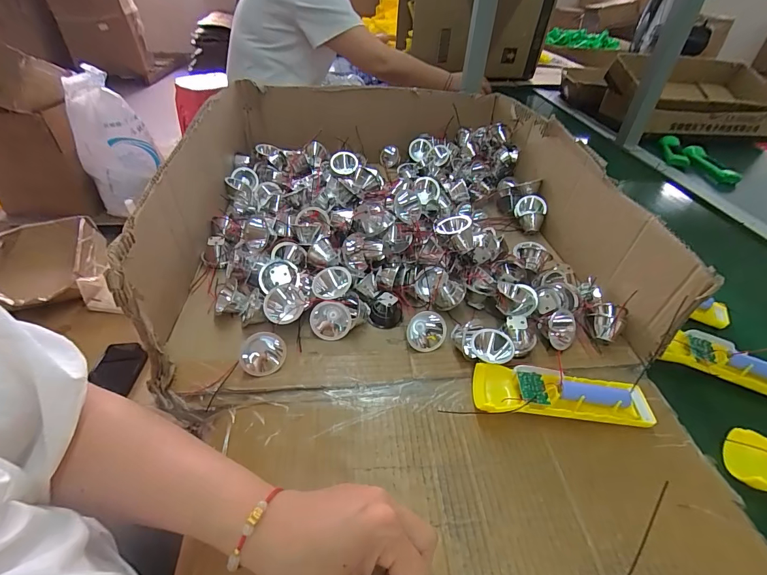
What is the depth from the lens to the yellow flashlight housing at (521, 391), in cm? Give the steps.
Opposite edges: (471, 385), (649, 403)
Actual span across the view: about 17.4 cm
Apparent span = sqrt((649 - 471)^2 + (403 - 385)^2) = 179 px
Focal length: about 380 px
Depth = focal length * actual span / apparent span = 380 * 17.4 / 179 = 36.9 cm
